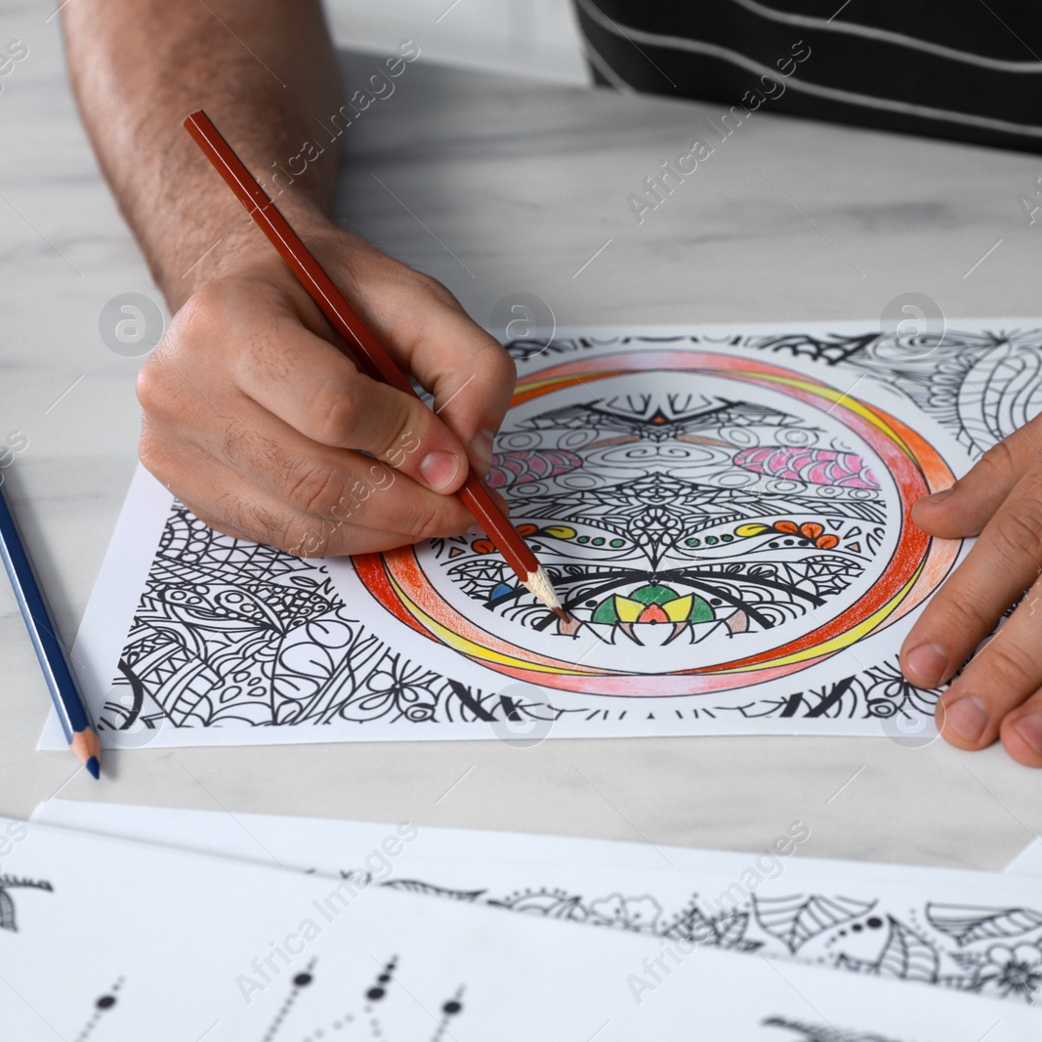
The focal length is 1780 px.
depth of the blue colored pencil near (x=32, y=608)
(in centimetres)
45.0 cm

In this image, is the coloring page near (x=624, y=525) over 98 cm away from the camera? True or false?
false

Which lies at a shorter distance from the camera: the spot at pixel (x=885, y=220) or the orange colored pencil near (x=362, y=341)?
the orange colored pencil near (x=362, y=341)

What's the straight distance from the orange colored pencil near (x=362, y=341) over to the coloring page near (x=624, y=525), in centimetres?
8.5 cm

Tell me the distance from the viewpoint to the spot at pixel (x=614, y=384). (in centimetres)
53.4 cm

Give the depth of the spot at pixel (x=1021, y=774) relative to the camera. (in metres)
0.412 m

